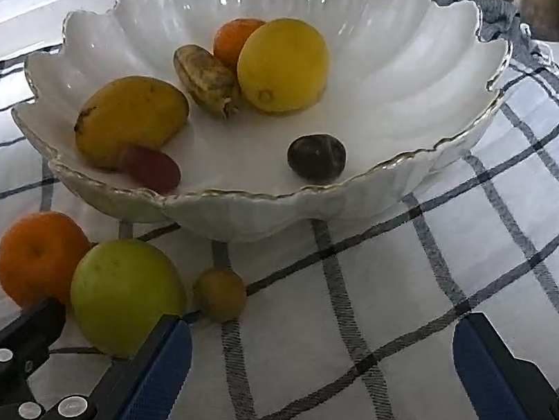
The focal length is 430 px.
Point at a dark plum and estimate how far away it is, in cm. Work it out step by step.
Position in the image: (316, 158)
Edge pixels: (287, 159), (346, 159)
Apparent size = 346 - 287 = 59 px
Actual size ≈ 3.0 cm
Depth = focal length * actual size / apparent size = 430 * 3.0 / 59 = 21.9 cm
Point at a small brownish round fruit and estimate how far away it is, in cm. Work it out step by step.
Position in the image: (221, 293)
Edge pixels: (203, 273), (238, 317)
Apparent size = sqrt((238 - 203)^2 + (317 - 273)^2) = 56 px
Actual size ≈ 2.3 cm
Depth = focal length * actual size / apparent size = 430 * 2.3 / 56 = 17.7 cm
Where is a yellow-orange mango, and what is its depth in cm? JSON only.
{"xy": [133, 120], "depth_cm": 20.5}
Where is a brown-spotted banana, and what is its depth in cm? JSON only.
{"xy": [205, 78], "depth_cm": 24.5}
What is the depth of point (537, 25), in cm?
38.0
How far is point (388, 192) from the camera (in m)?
0.163
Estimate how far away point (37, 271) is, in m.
0.150
